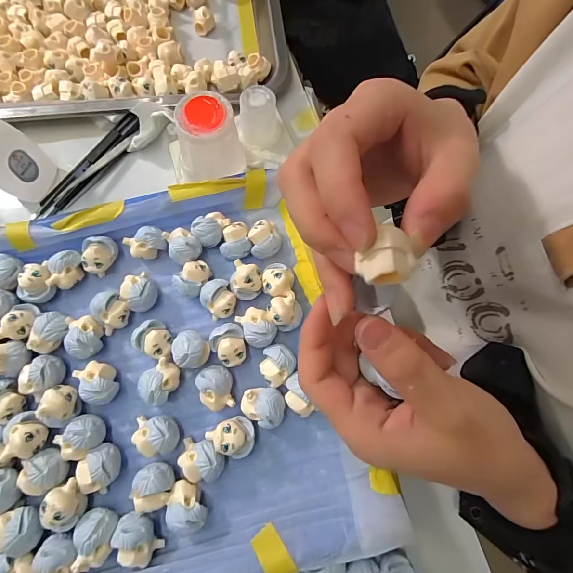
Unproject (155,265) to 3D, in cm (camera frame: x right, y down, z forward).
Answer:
(-10.2, -1.7, 26.4)

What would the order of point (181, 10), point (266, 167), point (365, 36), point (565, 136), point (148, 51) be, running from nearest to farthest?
point (565, 136) → point (266, 167) → point (148, 51) → point (181, 10) → point (365, 36)

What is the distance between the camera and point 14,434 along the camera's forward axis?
0.206m

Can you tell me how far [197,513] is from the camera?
0.682 feet

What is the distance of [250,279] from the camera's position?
0.788ft

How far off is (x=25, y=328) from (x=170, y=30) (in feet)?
0.955

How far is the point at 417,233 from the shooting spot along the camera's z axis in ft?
0.418

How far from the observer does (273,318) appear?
23.6 cm

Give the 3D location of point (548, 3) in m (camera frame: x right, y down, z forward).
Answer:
(0.151, -0.165, 0.202)

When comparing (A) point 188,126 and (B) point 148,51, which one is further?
(B) point 148,51

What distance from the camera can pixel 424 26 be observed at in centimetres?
139.1

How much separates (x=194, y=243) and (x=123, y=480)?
0.163 meters

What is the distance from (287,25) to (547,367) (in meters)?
0.576

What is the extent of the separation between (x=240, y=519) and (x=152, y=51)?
1.248 feet

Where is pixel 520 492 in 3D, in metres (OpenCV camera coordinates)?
(0.101, 0.088, 0.162)

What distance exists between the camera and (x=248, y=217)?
0.279 metres

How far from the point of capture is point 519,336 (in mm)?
215

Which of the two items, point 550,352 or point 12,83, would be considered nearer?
point 550,352

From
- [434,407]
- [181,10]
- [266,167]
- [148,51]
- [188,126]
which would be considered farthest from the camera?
[181,10]

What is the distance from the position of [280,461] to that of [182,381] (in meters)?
0.084

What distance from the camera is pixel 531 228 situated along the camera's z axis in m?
0.186

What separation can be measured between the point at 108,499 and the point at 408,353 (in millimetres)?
209

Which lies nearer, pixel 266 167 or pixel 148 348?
pixel 148 348
